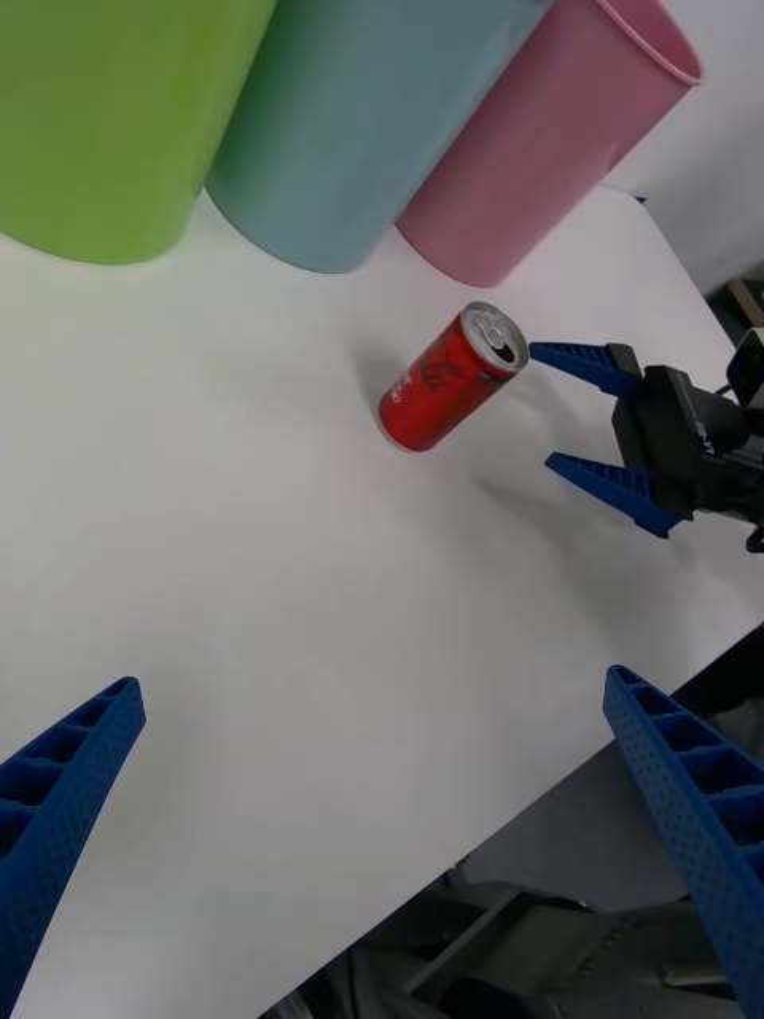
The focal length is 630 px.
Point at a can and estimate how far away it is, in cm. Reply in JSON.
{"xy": [449, 379], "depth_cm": 38.7}
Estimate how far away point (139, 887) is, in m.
0.249
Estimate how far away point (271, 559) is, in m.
0.354
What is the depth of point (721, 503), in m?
0.409
